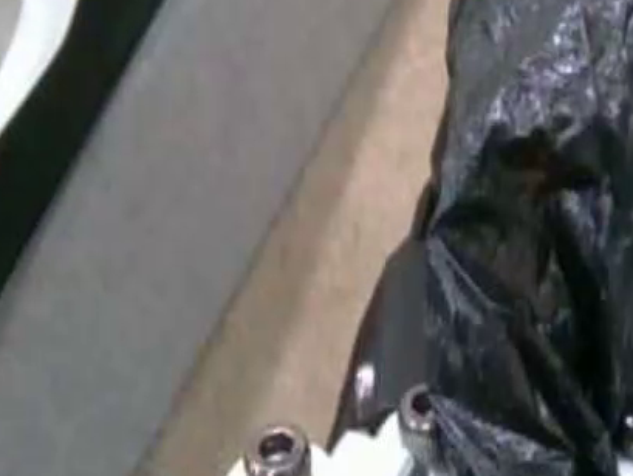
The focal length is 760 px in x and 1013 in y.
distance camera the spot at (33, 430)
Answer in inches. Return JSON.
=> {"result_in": 18.6}
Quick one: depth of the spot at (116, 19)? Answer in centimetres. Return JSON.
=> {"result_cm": 44.1}
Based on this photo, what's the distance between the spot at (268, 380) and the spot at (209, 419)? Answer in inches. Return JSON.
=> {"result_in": 1.8}
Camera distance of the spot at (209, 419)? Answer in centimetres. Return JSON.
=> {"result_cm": 55.8}
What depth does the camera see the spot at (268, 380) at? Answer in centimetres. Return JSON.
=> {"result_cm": 55.4}
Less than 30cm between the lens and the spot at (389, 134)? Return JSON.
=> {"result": false}
